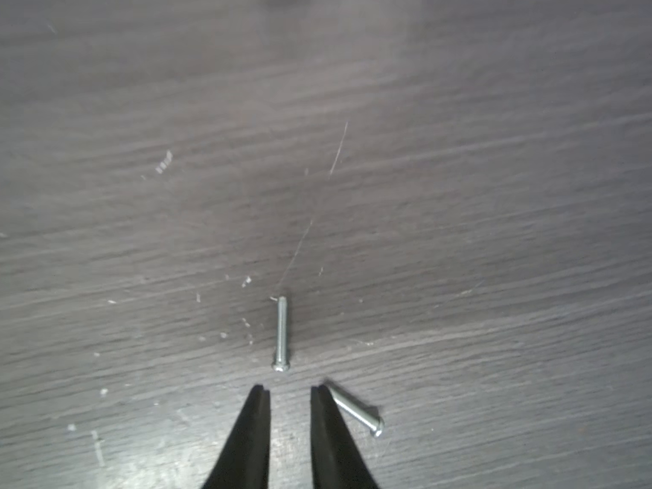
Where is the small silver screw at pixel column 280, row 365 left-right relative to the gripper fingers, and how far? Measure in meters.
Left 0.011 m.

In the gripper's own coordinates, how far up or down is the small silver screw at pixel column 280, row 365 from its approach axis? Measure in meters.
Down 0.032 m.

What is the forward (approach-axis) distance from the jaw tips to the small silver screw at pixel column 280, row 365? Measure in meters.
0.039 m.

